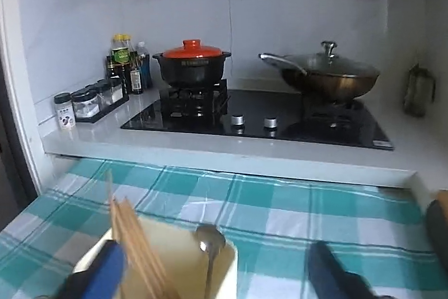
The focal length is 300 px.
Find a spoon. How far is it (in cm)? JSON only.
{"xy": [210, 238], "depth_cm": 32.7}
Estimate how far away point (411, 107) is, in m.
0.912
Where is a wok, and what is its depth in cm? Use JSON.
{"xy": [329, 76], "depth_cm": 69.8}
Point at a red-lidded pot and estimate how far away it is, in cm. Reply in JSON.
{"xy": [194, 65], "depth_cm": 84.7}
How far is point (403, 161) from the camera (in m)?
0.607
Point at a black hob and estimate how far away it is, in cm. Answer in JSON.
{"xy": [218, 111], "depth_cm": 92.4}
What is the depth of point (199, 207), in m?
0.593
